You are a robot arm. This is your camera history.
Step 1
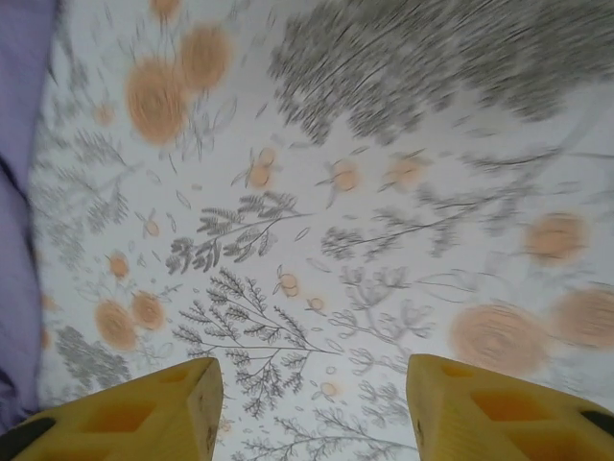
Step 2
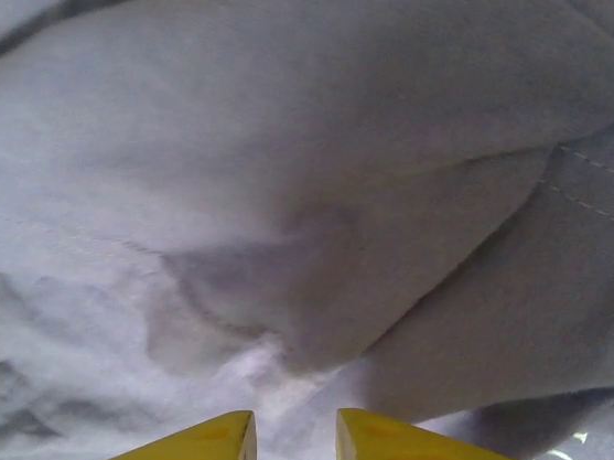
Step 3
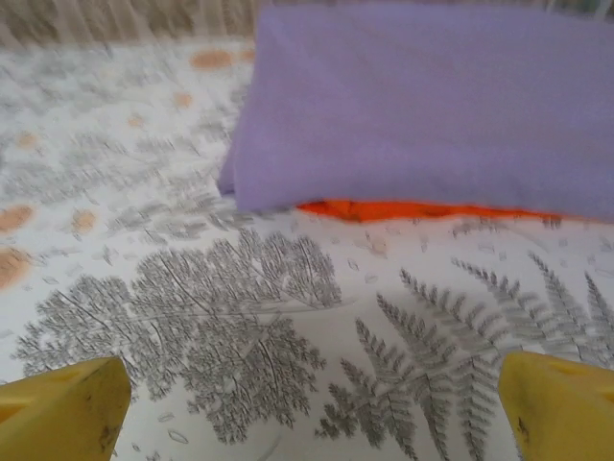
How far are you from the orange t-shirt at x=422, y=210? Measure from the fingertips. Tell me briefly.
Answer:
Roughly 5.6 inches.
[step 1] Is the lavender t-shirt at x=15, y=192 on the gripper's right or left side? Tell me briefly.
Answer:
Easy: left.
